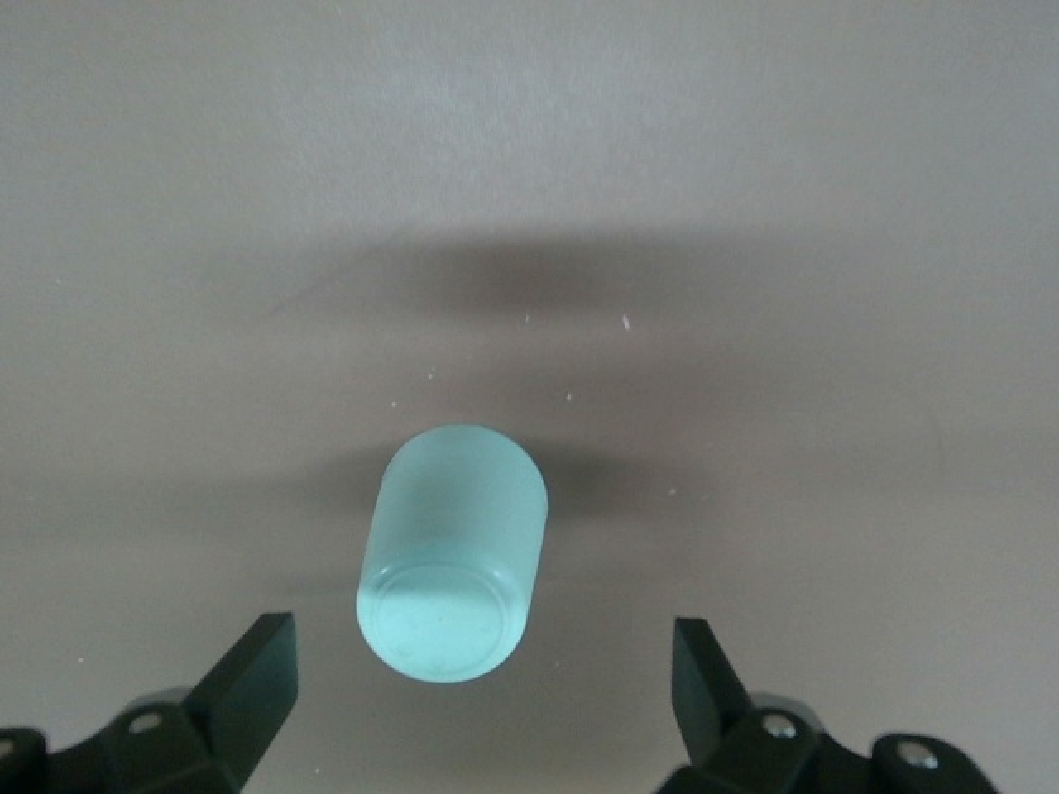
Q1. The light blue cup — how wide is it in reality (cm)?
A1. Around 6.0 cm.

